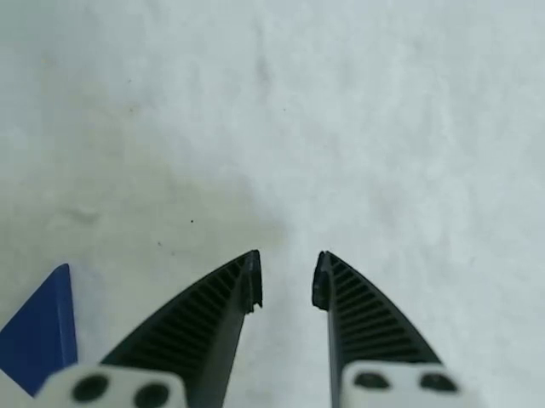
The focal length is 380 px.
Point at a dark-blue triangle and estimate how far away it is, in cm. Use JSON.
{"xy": [38, 336], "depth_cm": 14.4}
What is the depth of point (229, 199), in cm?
14.4
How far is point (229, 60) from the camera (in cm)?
13.7
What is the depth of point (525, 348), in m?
0.146
